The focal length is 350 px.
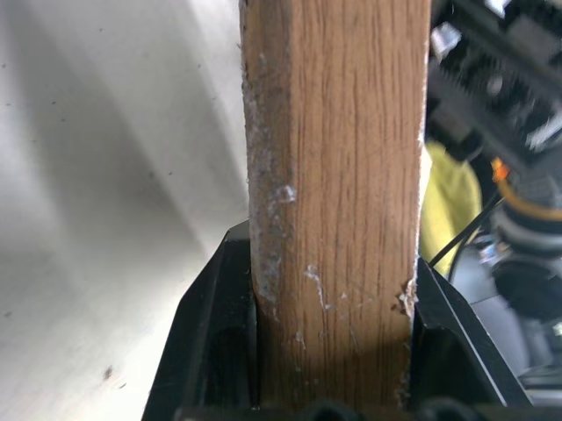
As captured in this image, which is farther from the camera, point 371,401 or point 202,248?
point 202,248

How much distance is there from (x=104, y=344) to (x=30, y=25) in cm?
11.5

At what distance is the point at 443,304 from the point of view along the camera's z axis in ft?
0.217

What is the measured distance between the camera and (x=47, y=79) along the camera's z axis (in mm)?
122

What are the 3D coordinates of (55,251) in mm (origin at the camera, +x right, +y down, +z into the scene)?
(-73, 13, 111)

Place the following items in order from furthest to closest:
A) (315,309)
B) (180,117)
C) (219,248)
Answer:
(180,117), (219,248), (315,309)

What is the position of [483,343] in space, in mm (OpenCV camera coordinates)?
(35, 23, 59)

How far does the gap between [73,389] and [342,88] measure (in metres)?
0.117

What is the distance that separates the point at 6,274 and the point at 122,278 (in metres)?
0.035

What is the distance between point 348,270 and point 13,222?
0.339 ft

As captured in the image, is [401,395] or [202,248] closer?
[401,395]

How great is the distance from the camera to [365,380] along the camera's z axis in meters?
0.060

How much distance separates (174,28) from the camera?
0.587ft

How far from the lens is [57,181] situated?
0.116m

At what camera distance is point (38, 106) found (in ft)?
0.383

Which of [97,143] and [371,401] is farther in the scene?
[97,143]

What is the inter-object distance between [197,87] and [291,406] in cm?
16.7

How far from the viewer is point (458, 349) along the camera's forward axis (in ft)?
0.191

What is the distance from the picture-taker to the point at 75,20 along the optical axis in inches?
5.32

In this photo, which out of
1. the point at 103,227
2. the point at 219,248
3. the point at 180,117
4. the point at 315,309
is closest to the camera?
the point at 315,309

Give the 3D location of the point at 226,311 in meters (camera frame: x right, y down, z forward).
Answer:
(-0.010, 0.018, 0.062)

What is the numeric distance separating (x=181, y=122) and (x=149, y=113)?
0.68 inches

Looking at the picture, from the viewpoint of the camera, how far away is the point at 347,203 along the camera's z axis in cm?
5.8
